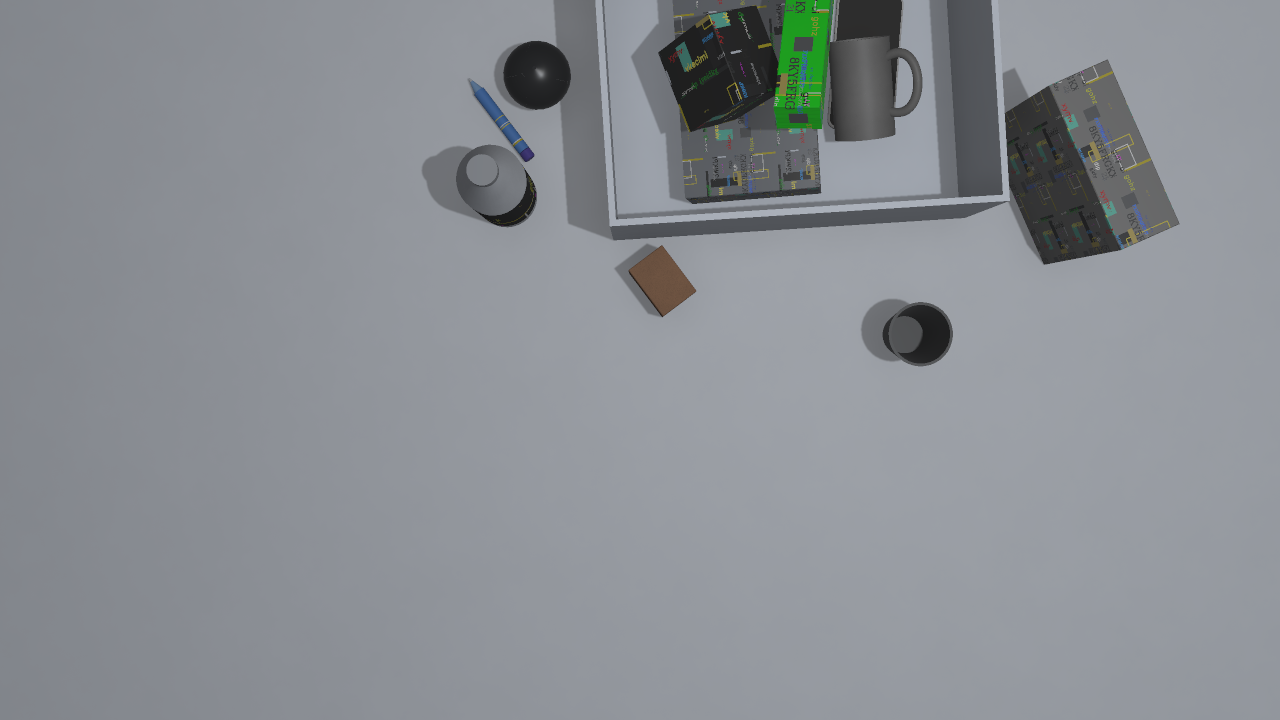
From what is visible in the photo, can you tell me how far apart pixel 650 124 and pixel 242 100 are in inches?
18.26

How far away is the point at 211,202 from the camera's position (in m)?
1.394

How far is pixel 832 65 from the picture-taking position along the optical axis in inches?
52.21

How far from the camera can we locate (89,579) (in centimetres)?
140.1

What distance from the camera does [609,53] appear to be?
138.9 cm

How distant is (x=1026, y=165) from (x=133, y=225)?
3.262ft

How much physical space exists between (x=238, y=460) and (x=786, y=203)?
0.689 metres

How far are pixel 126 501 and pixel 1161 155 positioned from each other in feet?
4.073

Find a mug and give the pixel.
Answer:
(867, 88)

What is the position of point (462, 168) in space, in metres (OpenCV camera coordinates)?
(-0.178, -0.192, 1.228)

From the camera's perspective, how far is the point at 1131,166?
3.836ft

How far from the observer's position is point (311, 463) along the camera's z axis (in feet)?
4.589

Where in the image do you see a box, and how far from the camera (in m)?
(721, 67), 1.214 m

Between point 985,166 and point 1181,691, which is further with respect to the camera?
point 1181,691

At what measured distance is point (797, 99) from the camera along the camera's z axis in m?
1.188

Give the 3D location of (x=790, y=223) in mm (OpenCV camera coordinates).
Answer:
(162, -147, 1322)

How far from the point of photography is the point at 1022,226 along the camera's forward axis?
54.90 inches

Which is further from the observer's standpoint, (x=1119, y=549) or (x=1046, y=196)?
(x=1119, y=549)
